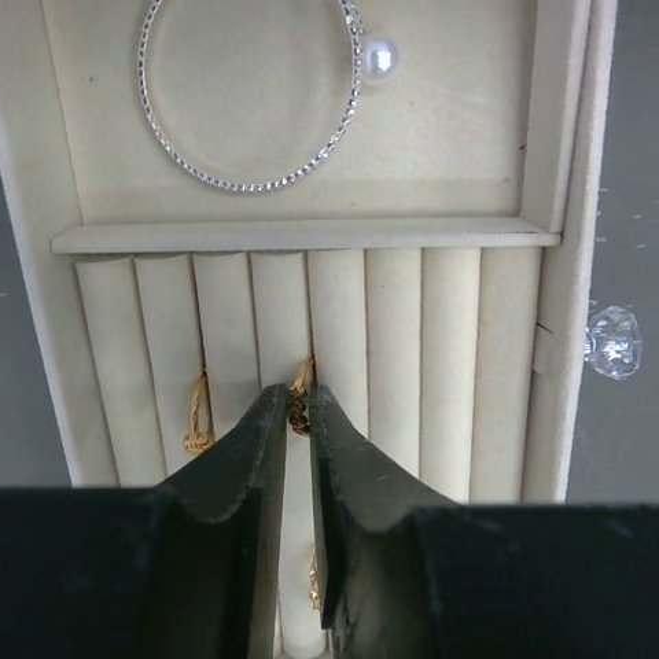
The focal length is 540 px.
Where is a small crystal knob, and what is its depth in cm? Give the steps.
Position in the image: (613, 342)
Edges: (609, 376), (618, 307)
Span in the image = √((618 − 609)² + (376 − 307)²) = 70 px
Physical span ≈ 2.1 cm
Depth = focal length × physical span / span in the image = 540 × 2.1 / 70 = 16.2 cm
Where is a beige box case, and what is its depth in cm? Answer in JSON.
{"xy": [424, 264], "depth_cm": 13.5}
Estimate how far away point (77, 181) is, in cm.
14.3
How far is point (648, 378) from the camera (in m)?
0.16
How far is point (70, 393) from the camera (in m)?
0.14
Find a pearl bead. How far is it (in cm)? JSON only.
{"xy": [382, 54], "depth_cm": 13.0}
